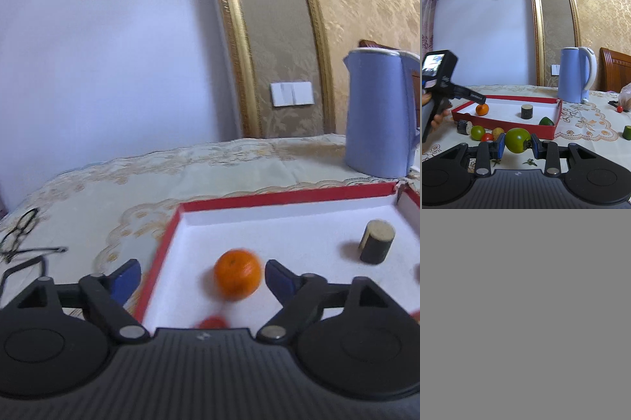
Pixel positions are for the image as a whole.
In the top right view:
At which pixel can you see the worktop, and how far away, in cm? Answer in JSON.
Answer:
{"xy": [591, 144], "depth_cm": 22.2}

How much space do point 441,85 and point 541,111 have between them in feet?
0.996

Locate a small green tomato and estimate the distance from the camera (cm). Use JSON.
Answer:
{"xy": [478, 132], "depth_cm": 24.2}

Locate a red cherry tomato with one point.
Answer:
[487,137]

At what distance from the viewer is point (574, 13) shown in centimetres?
80.0

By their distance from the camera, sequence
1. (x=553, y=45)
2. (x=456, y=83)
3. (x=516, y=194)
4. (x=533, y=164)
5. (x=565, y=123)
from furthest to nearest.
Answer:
(x=456, y=83) → (x=553, y=45) → (x=565, y=123) → (x=533, y=164) → (x=516, y=194)

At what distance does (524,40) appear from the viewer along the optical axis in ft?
3.320

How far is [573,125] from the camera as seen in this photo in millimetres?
306

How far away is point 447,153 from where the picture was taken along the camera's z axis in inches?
2.66

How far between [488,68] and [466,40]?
421mm

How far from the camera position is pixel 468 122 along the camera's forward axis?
0.271 metres

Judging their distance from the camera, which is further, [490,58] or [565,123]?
[490,58]

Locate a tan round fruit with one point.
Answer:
[498,132]

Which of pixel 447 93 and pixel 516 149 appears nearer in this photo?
pixel 516 149

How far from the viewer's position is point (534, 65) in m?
1.084

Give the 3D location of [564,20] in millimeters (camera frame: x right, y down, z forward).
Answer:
(353, -750, 847)

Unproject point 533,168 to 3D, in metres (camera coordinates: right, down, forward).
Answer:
(0.013, 0.104, 0.178)

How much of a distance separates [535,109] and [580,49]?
0.300m

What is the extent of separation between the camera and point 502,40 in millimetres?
1023

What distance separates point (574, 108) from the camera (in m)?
0.415

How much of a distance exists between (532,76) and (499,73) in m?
0.315

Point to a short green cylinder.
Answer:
(628, 132)
